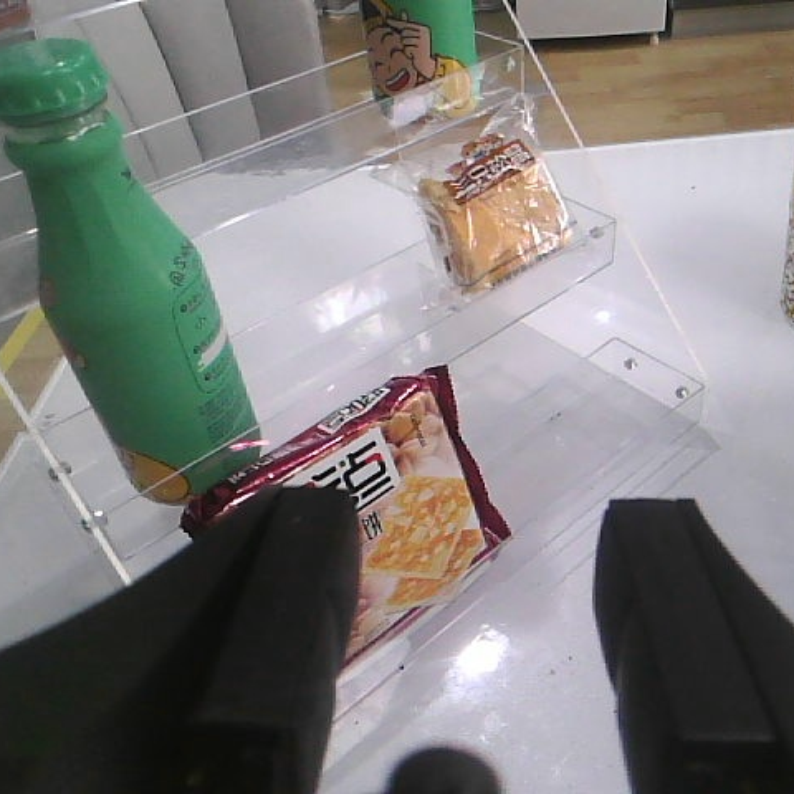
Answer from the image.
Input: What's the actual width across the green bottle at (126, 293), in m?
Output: 0.060
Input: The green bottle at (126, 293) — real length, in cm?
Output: 19.4
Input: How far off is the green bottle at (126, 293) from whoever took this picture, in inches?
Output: 12.6
